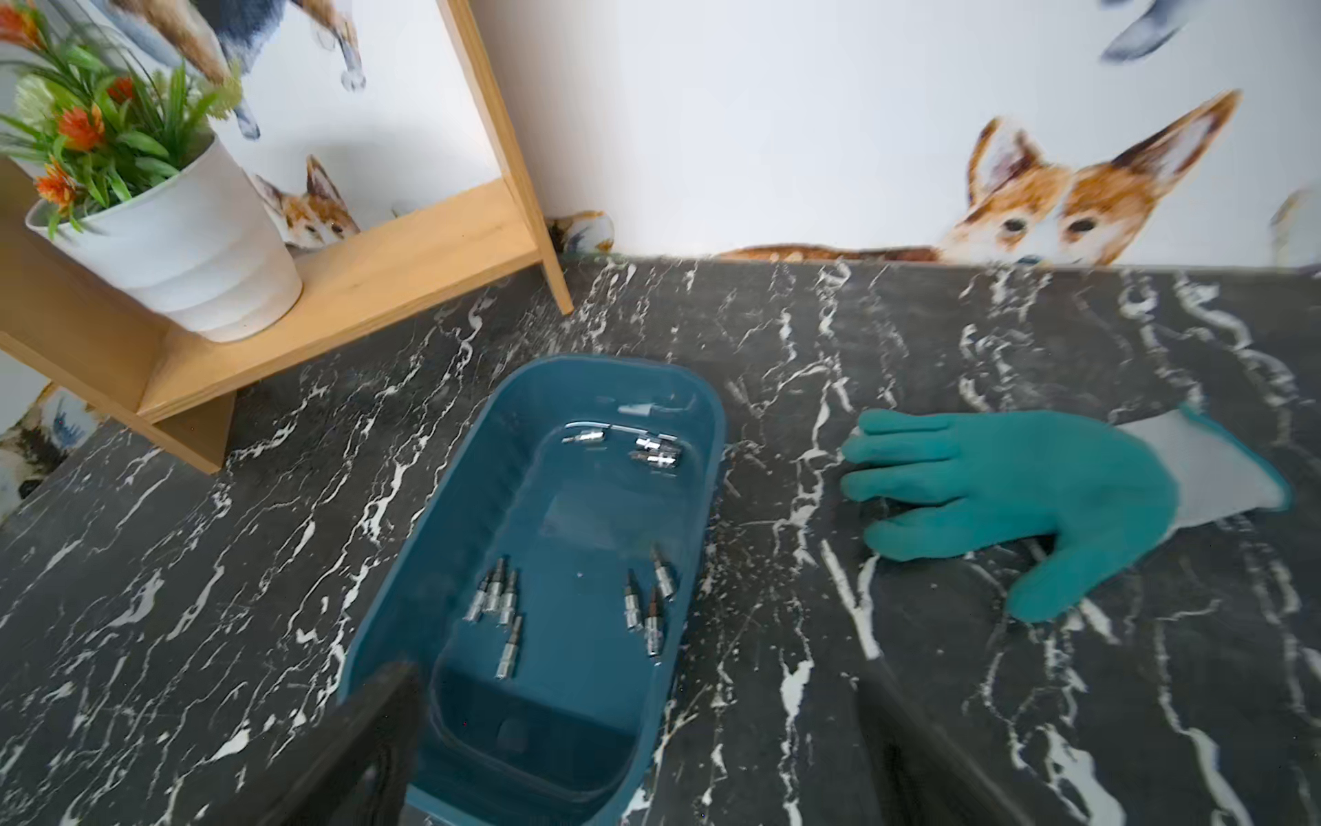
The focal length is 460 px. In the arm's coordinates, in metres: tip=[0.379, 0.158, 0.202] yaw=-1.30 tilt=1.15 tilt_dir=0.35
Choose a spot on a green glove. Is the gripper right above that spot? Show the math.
Green glove: at (1039, 471)
Spot straight below the gripper: (702, 766)
Gap right in the image ≈ 0.211 m
Gap up in the image ≈ 0.133 m
Image right, in the arm's axes = (cos(yaw), sin(yaw)) = (cos(-1.30), sin(-1.30)) = (0.267, -0.964)
Image up, in the arm's axes = (-sin(yaw), cos(yaw)) = (0.964, 0.267)
Move = gap right · image right + gap up · image up = 0.211 · (0.267, -0.964) + 0.133 · (0.964, 0.267) = (0.185, -0.168) m
New position = tip + move = (0.379, 0.158) + (0.185, -0.168) = (0.564, -0.010) m
Distance to move = √(0.185² + (-0.168)²) = 0.250 m
Lined up (within 0.02 m)? 0.250 ≥ 0.02, so no
